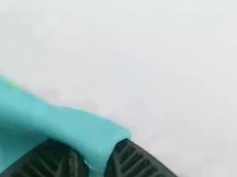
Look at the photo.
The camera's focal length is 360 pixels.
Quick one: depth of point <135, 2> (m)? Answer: Around 0.512 m
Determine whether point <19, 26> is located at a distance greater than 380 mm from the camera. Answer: Yes
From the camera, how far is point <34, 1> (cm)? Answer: Around 50.9 cm
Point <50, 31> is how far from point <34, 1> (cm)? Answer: Around 4.7 cm
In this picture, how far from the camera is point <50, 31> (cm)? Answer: Around 52.2 cm
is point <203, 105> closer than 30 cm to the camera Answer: No
